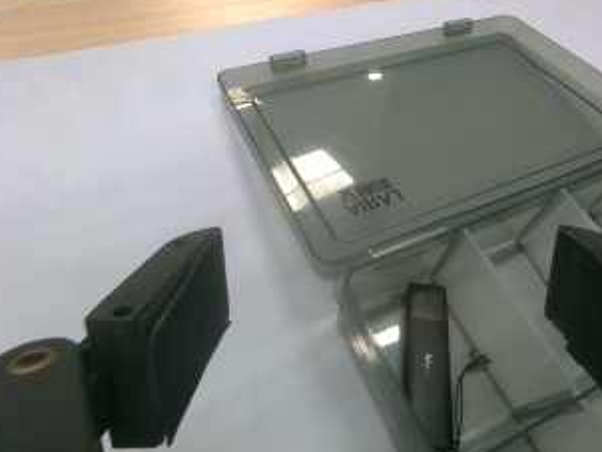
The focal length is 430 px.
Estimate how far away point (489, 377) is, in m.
0.17
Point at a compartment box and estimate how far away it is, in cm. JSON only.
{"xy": [445, 140], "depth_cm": 23.5}
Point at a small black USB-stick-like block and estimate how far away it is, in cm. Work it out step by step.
Position in the image: (425, 327)
Edge pixels: (402, 367), (448, 365)
Apparent span = sqrt((448 - 402)^2 + (367 - 365)^2) = 46 px
True span ≈ 1.7 cm
Distance = focal length * true span / apparent span = 430 * 1.7 / 46 = 15.9 cm
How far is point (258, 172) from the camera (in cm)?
20.9
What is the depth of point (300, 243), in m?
0.19
